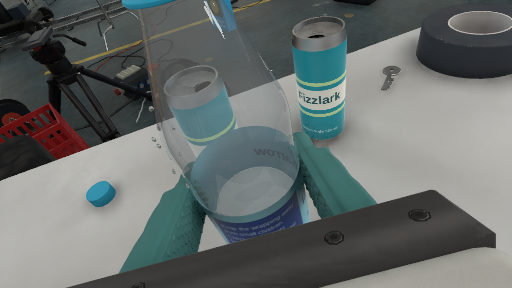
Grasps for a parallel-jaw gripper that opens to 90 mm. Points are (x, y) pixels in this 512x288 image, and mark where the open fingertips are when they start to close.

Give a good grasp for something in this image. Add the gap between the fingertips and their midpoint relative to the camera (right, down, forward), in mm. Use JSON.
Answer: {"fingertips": [[85, 210], [120, 181]], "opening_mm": 55, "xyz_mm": [-210, 72, 376]}

